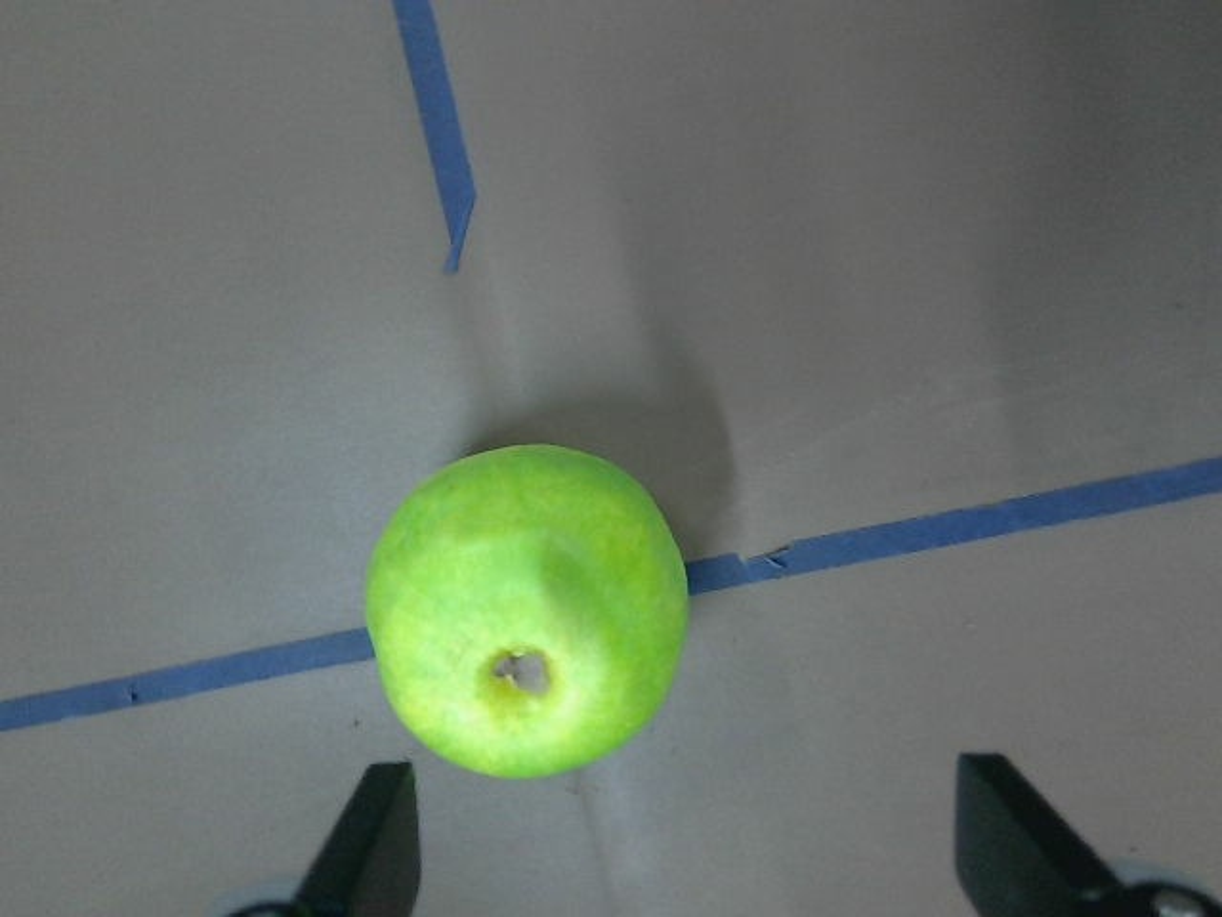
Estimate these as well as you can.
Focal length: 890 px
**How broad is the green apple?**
About 7.4 centimeters.

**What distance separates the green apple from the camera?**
About 19.3 centimeters.

